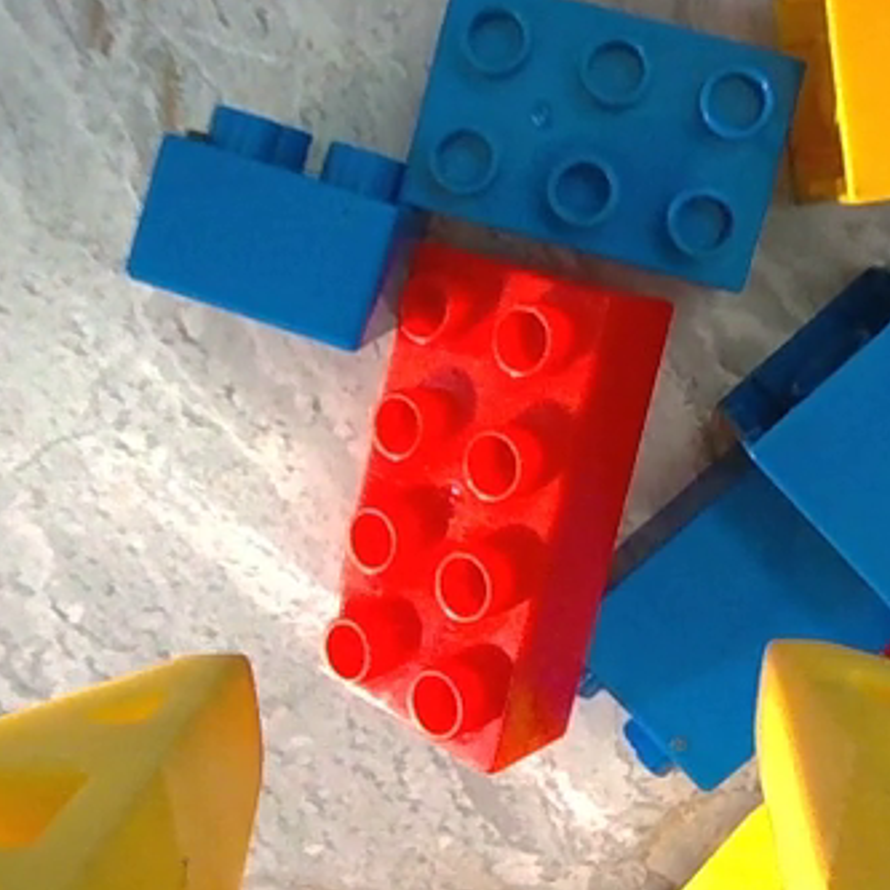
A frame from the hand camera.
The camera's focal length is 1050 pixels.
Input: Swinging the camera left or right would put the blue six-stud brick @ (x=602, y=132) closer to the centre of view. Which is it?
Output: right
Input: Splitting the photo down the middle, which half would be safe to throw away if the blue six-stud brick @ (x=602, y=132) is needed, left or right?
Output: left
